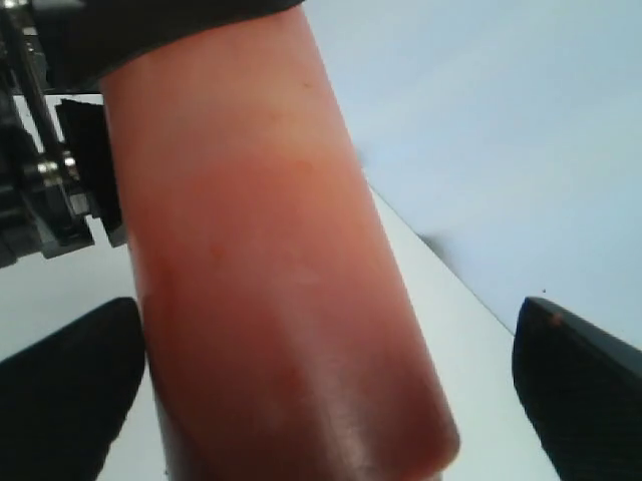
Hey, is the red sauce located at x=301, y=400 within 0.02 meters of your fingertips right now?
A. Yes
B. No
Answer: B
